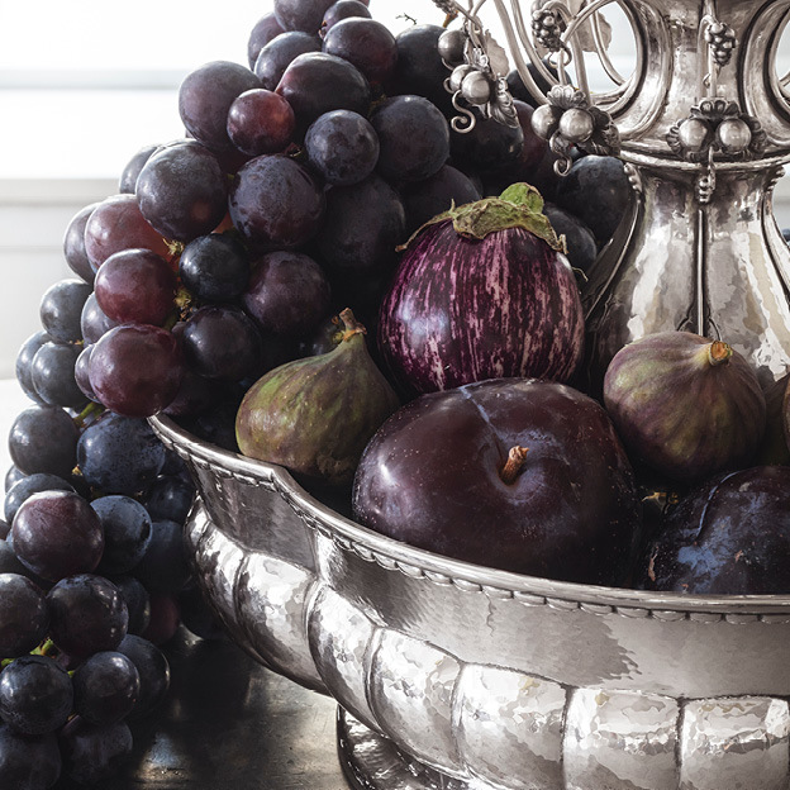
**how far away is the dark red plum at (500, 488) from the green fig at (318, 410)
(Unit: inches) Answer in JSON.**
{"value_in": 2.4}

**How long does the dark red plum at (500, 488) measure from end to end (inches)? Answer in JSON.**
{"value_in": 2.5}

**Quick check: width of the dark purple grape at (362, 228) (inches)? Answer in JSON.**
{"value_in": 0.9}

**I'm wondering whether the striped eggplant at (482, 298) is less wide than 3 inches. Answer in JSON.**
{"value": true}

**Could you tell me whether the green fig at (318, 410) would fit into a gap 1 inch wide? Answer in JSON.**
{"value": false}

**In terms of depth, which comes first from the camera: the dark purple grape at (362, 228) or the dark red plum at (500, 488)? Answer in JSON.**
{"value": "dark red plum"}

